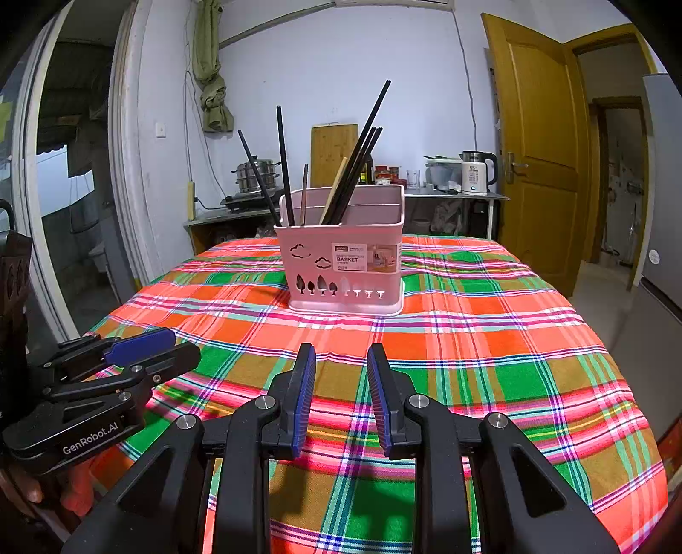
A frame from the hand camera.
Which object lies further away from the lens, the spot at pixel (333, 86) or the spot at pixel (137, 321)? The spot at pixel (333, 86).
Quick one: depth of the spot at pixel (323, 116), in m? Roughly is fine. 1.47 meters.
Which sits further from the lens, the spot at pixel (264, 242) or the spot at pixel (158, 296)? The spot at pixel (264, 242).
